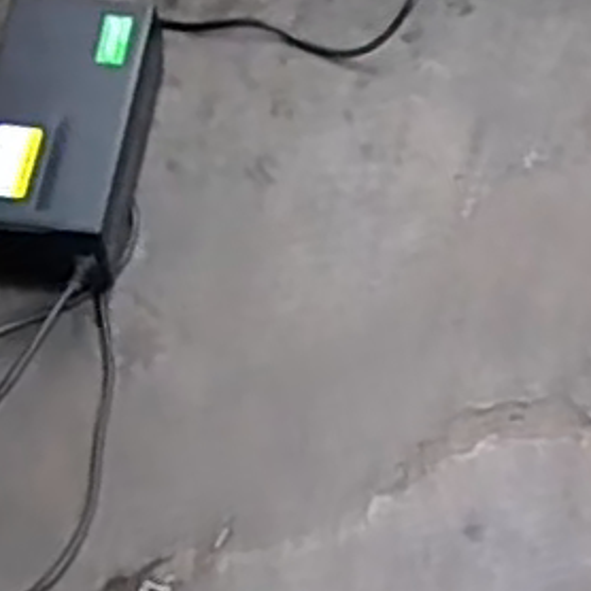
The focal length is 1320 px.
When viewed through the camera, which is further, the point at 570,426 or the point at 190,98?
the point at 190,98

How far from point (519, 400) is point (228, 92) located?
0.825 ft

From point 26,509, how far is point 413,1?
37.3cm

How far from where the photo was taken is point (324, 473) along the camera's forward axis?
0.689 m

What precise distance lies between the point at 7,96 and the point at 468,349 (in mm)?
283

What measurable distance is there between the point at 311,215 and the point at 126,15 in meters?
0.152

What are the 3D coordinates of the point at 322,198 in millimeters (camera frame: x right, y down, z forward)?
(15, -55, 758)

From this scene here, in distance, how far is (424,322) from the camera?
0.719m

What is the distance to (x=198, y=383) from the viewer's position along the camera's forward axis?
708mm

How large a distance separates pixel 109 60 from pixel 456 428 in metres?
0.274

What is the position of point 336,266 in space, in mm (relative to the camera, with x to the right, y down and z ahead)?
(23, -16, 740)

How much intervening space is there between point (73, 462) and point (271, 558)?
4.58 inches

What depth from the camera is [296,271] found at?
0.745 m

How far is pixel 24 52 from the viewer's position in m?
0.724

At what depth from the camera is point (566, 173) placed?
0.766m

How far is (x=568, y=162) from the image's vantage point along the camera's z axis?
76.9 cm

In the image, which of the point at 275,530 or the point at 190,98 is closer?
the point at 275,530

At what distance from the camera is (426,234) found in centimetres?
74.6

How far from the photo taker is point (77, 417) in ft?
2.307

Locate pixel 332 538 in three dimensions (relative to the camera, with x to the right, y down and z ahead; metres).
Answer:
(0.019, 0.125, 0.675)
